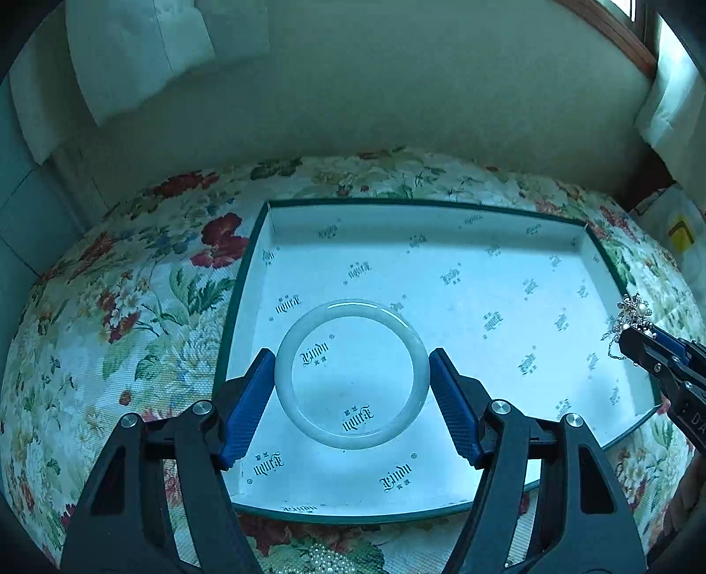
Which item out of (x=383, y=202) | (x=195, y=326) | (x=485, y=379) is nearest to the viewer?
(x=485, y=379)

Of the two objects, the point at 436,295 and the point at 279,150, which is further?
the point at 279,150

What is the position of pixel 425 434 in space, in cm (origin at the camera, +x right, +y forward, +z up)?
(4.2, 13.6, -8.6)

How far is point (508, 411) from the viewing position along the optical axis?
67 mm

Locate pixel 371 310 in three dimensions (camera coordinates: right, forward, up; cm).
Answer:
(0.9, 12.8, -1.2)

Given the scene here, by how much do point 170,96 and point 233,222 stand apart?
0.268 m

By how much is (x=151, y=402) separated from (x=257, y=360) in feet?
0.400

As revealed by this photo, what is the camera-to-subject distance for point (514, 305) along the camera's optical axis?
0.617 ft

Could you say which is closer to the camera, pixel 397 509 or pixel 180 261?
pixel 397 509

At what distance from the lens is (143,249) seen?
0.247 meters

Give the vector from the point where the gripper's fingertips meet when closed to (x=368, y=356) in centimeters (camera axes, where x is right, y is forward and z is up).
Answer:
(1.0, 3.5, -1.0)

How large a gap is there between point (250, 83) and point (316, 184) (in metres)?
0.201

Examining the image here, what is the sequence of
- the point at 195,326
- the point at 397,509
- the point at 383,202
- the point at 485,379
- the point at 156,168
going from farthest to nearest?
the point at 156,168
the point at 383,202
the point at 195,326
the point at 485,379
the point at 397,509

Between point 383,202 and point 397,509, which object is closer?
point 397,509

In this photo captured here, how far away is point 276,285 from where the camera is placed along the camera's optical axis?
198 millimetres

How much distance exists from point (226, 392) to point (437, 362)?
7.8 cm

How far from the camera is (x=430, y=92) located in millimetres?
325

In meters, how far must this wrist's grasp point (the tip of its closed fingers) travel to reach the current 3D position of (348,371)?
0.034

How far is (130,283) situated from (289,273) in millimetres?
167

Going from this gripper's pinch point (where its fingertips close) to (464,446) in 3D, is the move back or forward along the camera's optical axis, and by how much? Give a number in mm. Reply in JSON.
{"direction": "back", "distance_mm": 65}

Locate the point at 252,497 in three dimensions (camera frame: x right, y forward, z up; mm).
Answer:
(-57, 111, -119)

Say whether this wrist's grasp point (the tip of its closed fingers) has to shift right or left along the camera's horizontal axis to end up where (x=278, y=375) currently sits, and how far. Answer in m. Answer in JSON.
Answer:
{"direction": "left", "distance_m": 0.032}

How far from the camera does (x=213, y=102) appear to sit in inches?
11.80

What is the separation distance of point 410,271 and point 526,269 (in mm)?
113

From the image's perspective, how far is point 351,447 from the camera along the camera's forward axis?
10.2 cm

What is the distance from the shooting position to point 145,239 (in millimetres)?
258

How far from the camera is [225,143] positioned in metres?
0.352
